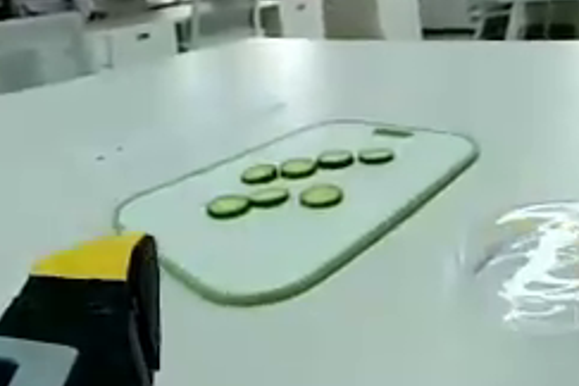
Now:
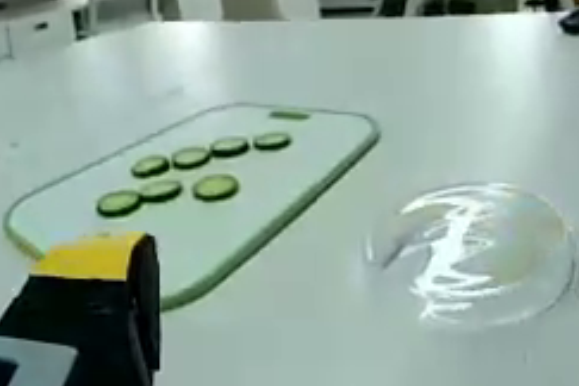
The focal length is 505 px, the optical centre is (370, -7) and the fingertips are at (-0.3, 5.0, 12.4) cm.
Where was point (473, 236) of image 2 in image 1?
[563, 250]
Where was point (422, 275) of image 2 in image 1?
[512, 281]
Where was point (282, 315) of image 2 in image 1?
[376, 313]
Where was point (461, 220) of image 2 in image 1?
[553, 233]
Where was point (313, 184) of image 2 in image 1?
[414, 197]
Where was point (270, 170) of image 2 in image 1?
[373, 182]
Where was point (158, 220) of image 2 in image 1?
[261, 223]
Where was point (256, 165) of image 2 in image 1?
[360, 177]
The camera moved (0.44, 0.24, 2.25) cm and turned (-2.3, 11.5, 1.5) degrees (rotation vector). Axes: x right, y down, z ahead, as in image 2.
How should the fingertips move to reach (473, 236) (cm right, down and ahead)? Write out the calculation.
Same point in image 1: (563, 250)
Lens distortion: too large to triangulate
Estimated depth ~ 25.2 cm
Right of the camera ~ 5.7 cm
Down from the camera ~ 13.5 cm
From the fingertips = (right, down, depth) - fingertips = (5.7, 13.5, 25.2) - (-0.3, 5.0, 12.4) = (6.0, 8.5, 12.8) cm
Would the fingertips close on that exact spot? no
